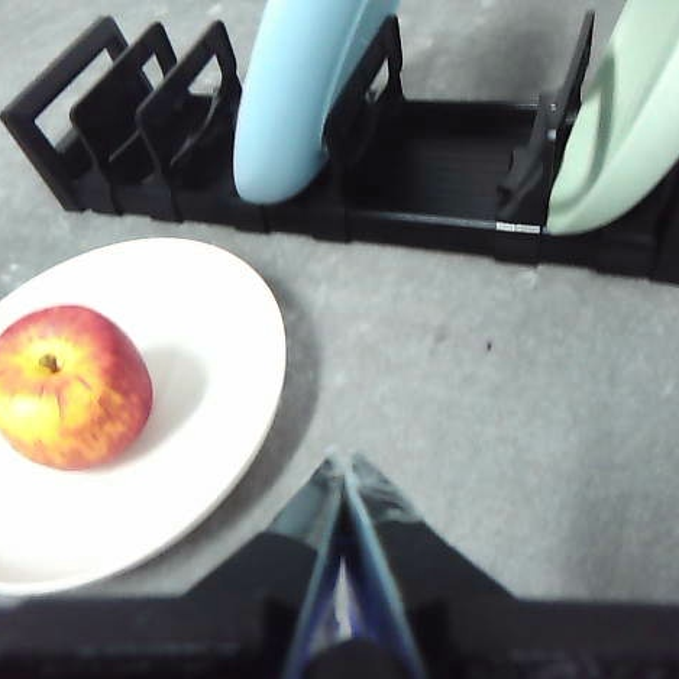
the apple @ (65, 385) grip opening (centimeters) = 7.5
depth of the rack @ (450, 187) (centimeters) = 38.5
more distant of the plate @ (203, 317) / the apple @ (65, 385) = plate
